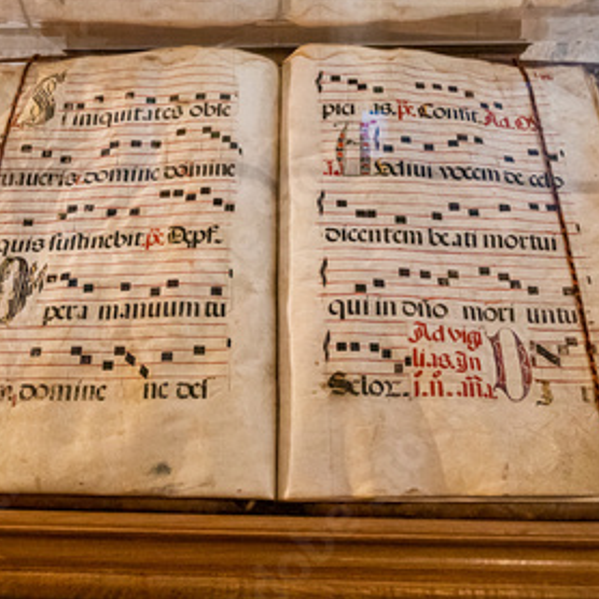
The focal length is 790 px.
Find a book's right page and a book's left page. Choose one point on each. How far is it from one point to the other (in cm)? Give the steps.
Book's right page: at (466, 291), depth ≈ 72.8 cm
Book's left page: at (80, 289), depth ≈ 73.4 cm
Gap across the image ≈ 35.8 cm
Depth gap = 73.4 − 72.8 = 0.6 cm
Total distance = √(gap across the image² + depth gap²) = √(35.8² + 0.6²) = 35.8 cm
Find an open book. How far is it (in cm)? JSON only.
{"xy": [289, 291], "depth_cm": 72.8}
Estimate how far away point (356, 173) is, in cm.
77.2
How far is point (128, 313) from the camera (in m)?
0.720
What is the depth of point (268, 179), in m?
0.777
